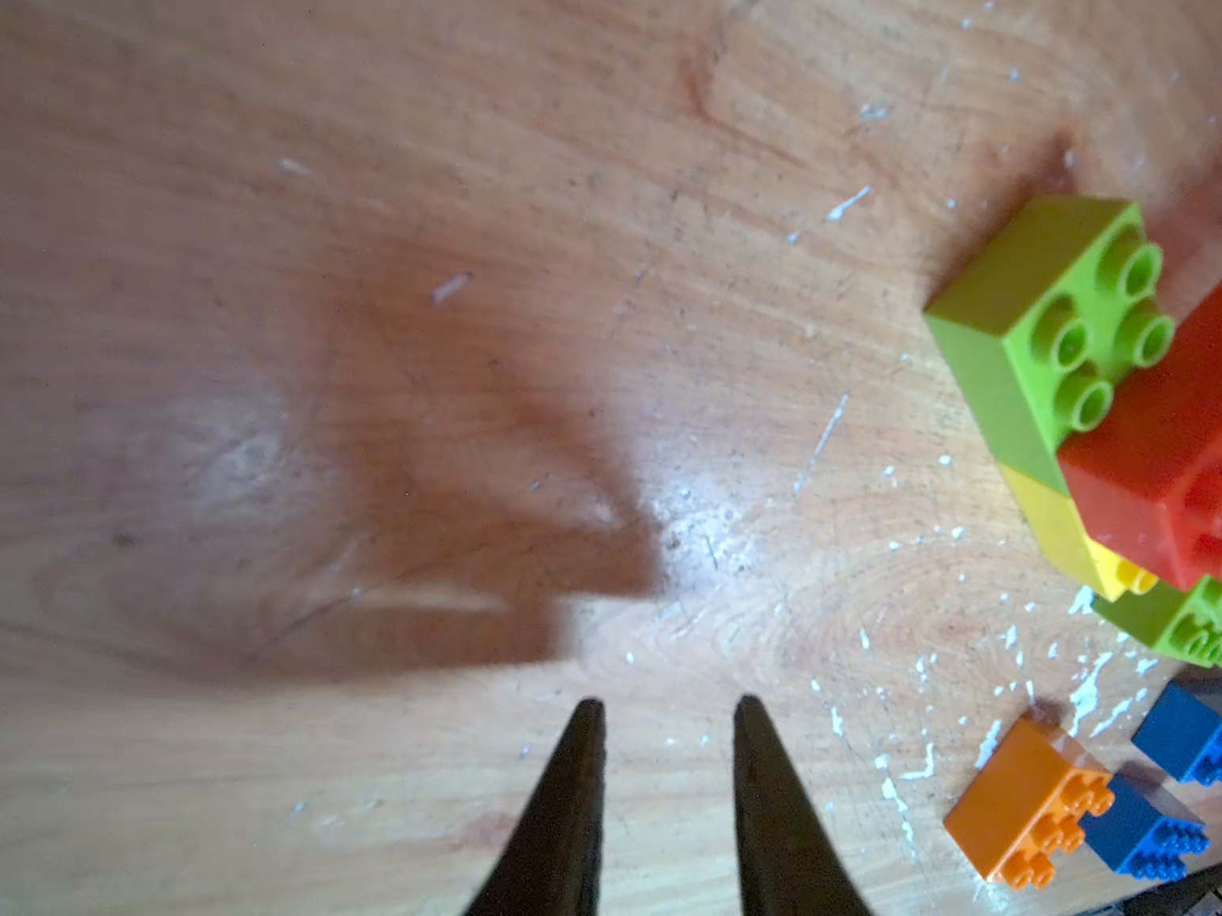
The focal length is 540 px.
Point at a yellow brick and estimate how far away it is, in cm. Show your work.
Pixel: (1071, 549)
Endpoints: (1005, 479), (1125, 590)
Span in the image = √((1125 - 1005)² + (590 - 479)²) = 163 px
Actual span ≈ 4.4 cm
Depth = focal length × actual span / span in the image = 540 × 4.4 / 163 = 14.6 cm
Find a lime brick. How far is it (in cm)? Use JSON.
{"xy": [1044, 324], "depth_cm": 9.5}
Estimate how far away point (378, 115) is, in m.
0.066
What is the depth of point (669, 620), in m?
0.113
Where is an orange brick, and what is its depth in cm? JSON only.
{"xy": [1039, 785], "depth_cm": 17.6}
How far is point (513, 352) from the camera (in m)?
0.082
